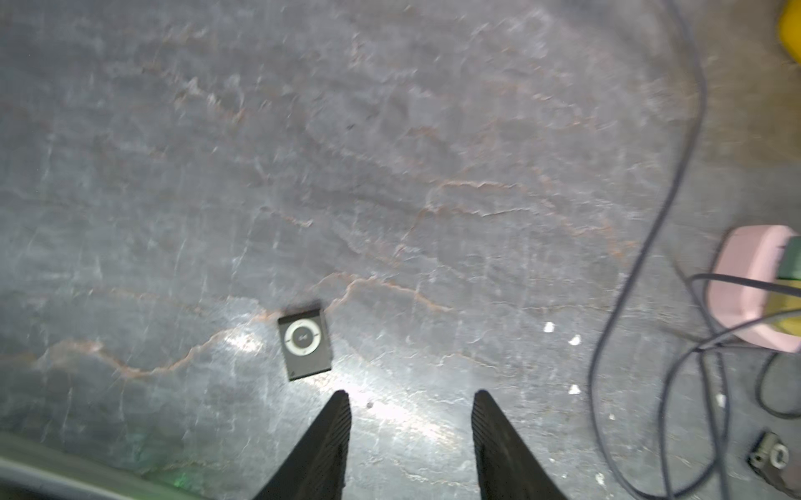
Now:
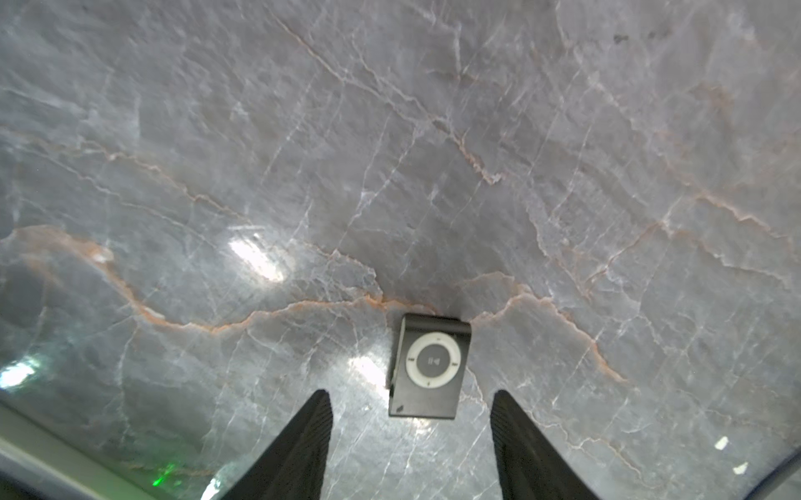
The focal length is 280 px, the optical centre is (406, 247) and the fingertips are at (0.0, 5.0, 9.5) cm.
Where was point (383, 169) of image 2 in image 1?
[241, 243]
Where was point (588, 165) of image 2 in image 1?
[362, 195]
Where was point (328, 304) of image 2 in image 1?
[234, 329]
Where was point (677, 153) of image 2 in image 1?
[416, 167]
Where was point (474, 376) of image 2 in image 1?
[344, 341]
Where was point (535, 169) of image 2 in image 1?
[330, 209]
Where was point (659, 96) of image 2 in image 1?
[389, 144]
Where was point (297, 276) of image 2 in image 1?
[211, 319]
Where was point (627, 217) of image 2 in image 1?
[402, 213]
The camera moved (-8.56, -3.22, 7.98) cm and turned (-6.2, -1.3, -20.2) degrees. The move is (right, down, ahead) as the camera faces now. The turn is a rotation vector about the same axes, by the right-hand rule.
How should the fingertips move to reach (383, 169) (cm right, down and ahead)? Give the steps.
Match in image 1: (241, 243)
Lens distortion: small
With the camera's turn undone = (241, 243) rotated by (6.2, 1.3, 20.2) degrees = (263, 157)
Shift in x = 263 - 383 = -120 px
Pixels from centre = 263 - 406 = -143 px
Depth = (focal length * move right - pixels from centre * move ahead) / shift = (280 * (-8.56) - (-143) * 7.98) / (-120) = (-2396.8 - (-1141.14)) / (-120) = -1255.66 / (-120) = 10.5 cm
Right of the camera: about -0.9 cm
Down from the camera: about -2.7 cm
From the fingertips = (right, down, depth) - fingertips = (-0.9, -2.7, 10.5) - (0.0, 5.0, 9.5) = (-0.9, -7.7, 1.0) cm
Would the fingertips close on that exact spot? no
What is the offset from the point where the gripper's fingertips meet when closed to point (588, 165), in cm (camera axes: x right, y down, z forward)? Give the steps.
Match in image 1: (362, 195)
Lens distortion: small
With the camera's turn undone = (362, 195) rotated by (6.2, 1.3, 20.2) degrees = (394, 152)
Shift in x = 394 - 588 = -194 px
Pixels from centre = 394 - 406 = -12 px
Depth = (focal length * move right - pixels from centre * move ahead) / shift = (280 * (-8.56) - (-12) * 7.98) / (-194) = (-2396.8 - (-95.76)) / (-194) = -2301.04 / (-194) = 11.9 cm
Right of the camera: about 7.7 cm
Down from the camera: about -3.2 cm
From the fingertips = (right, down, depth) - fingertips = (7.7, -3.2, 11.9) - (0.0, 5.0, 9.5) = (7.7, -8.2, 2.4) cm
Would the fingertips close on that exact spot? no
